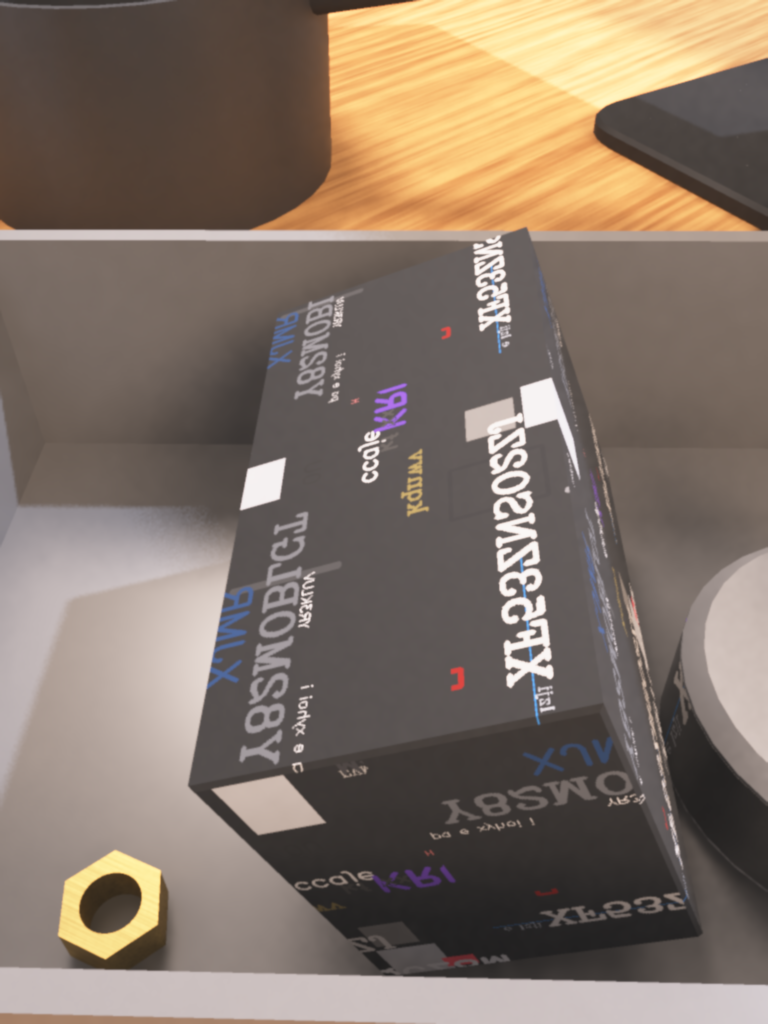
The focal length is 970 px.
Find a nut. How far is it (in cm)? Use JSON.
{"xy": [102, 889], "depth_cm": 20.1}
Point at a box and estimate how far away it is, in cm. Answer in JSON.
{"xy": [441, 636], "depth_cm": 14.5}
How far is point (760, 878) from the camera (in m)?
0.199
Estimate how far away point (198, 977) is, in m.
0.124
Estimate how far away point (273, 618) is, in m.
0.162
